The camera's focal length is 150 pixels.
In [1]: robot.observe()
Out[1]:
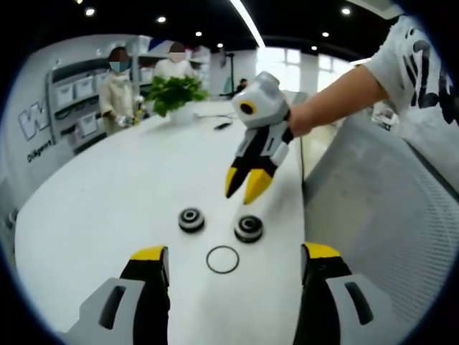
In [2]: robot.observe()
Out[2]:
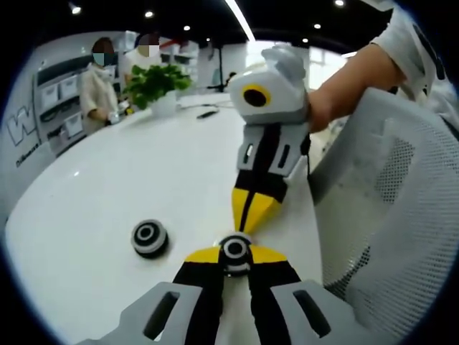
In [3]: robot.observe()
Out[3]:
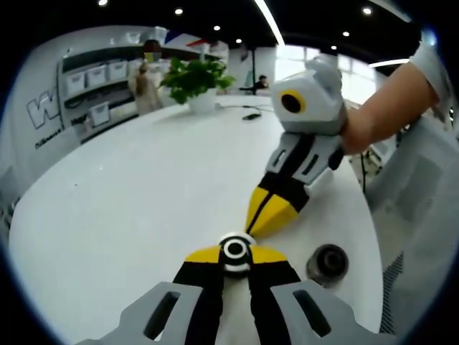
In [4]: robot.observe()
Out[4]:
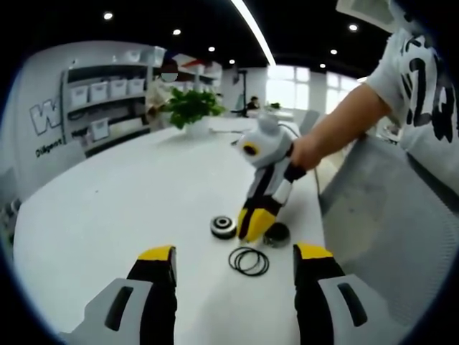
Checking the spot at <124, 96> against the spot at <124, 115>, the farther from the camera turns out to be the spot at <124, 115>.
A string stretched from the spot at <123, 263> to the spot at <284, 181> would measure 275 millimeters.
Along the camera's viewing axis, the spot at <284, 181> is 202 millimeters out.
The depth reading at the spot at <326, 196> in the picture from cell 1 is 250 millimeters.
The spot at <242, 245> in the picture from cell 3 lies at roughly 123 millimeters from the camera.
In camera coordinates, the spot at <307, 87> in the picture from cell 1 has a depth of 3951 millimeters.
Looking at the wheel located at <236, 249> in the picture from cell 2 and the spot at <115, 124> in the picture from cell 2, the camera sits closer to the wheel located at <236, 249> in the picture from cell 2.
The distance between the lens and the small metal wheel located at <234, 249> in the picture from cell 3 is 122 millimeters.
